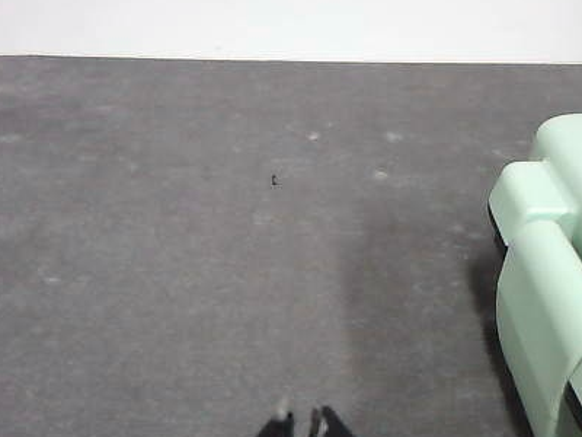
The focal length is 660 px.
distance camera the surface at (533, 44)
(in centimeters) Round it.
69 centimeters

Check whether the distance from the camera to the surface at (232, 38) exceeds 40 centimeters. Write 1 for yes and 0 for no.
1

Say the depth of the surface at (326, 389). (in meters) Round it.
0.29 meters

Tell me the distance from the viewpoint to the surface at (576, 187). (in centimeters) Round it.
27 centimeters

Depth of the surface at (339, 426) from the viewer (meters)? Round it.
0.11 meters

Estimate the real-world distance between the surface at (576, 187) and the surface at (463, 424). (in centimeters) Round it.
11 centimeters

